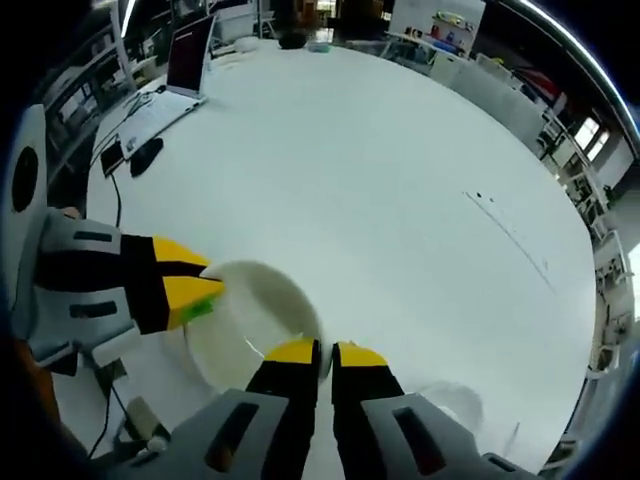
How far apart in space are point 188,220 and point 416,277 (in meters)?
0.311

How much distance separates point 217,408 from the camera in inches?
1.80

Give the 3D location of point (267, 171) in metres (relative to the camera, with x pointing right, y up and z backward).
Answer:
(-0.085, 0.104, -0.293)

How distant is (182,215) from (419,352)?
358mm

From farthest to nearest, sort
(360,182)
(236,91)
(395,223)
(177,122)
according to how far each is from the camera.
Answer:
(236,91)
(177,122)
(360,182)
(395,223)

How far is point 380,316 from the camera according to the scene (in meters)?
0.215

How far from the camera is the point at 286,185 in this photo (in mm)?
283

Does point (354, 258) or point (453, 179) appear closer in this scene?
point (354, 258)

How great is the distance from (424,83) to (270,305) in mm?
832

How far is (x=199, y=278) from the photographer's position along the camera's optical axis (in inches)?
4.14

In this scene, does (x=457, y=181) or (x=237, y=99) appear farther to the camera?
(x=237, y=99)

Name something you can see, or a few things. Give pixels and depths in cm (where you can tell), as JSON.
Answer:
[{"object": "cup", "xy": [256, 321], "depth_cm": 12.9}, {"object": "dark mouse", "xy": [147, 154]}, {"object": "open laptop", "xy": [172, 85]}]

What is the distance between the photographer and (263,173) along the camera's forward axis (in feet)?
0.956

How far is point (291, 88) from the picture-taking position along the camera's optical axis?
1.401ft

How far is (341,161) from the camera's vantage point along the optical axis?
309 millimetres

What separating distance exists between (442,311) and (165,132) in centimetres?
64.6

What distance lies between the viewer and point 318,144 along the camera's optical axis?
12.76 inches

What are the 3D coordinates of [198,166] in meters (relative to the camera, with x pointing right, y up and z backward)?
(-0.215, 0.129, -0.297)
